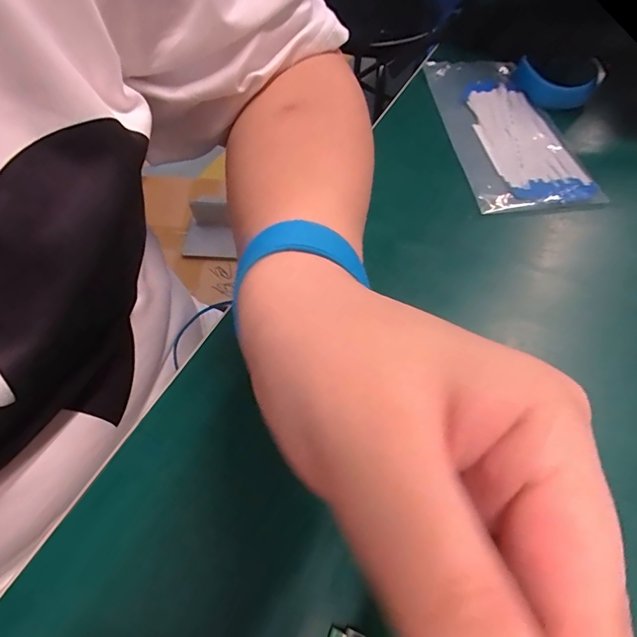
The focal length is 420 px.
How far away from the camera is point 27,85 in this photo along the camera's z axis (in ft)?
0.449

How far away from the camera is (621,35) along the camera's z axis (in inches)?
9.02

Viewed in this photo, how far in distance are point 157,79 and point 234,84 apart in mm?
37

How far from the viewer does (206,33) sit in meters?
0.193

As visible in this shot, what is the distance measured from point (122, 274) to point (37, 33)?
0.092 metres

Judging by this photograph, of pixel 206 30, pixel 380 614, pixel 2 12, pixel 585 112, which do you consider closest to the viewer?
pixel 2 12

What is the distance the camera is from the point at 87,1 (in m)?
0.153

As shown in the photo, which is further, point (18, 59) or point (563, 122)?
point (563, 122)

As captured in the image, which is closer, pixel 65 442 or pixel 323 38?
pixel 65 442

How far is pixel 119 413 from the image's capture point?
23.9 centimetres

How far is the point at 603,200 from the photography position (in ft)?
0.832

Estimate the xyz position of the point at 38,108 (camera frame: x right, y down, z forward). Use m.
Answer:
(-0.093, -0.070, 0.140)

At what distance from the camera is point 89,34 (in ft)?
0.520

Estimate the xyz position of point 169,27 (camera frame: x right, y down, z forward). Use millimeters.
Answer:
(-67, -132, 191)

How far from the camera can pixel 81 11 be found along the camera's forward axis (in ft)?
0.503

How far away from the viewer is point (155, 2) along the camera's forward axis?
181 millimetres

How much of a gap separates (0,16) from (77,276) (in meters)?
0.083

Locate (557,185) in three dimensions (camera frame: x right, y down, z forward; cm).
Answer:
(14.9, -8.2, 26.1)

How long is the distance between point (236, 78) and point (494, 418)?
203 millimetres

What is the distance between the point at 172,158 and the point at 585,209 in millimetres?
253

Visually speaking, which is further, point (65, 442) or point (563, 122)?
point (563, 122)

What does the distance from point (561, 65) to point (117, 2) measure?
0.286 meters

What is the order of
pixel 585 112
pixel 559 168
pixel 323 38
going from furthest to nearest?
1. pixel 585 112
2. pixel 559 168
3. pixel 323 38
